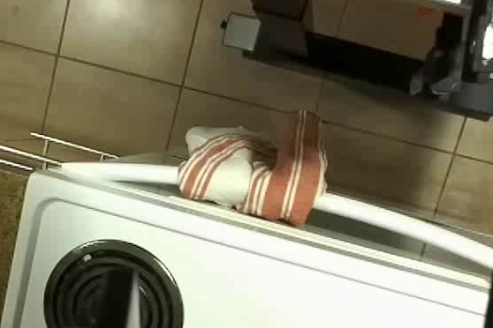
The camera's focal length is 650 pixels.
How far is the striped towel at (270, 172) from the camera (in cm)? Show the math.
Physical size: about 20.1 cm
Endpoints: (179, 187), (326, 164)
Size in pixels = sqrt((326 - 179)^2 + (187 - 164)^2) = 149 px
Distance = focal length * physical size / size in pixels = 650 * 20.1 / 149 = 87.7 cm
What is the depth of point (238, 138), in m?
0.932
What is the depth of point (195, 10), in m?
1.625
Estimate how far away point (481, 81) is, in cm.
39.8
